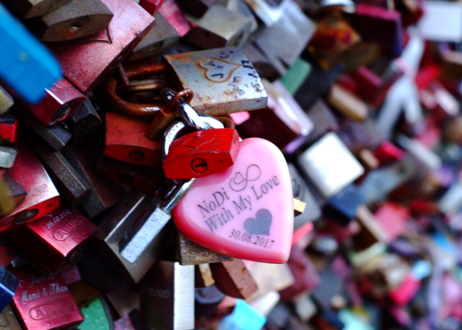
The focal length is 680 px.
How wide is the pink padlock @ <243, 207>, so I know how far to open the claw, in millimeters? Reply in plain English.
I'd put it at 49mm.

Please estimate how far the red padlock @ <55, 237> lies from the pink padlock @ <243, 207>. In millimeters, please. Reply in plain English.
80mm or so.

What size is the rusty metal padlock @ <196, 75> along its longest edge, in millimeters? Reply in plain English.
Around 70mm, longest side.

The red padlock @ <55, 237> is how far from the camera, in millimeters? Reply in plain English.
285mm, roughly.

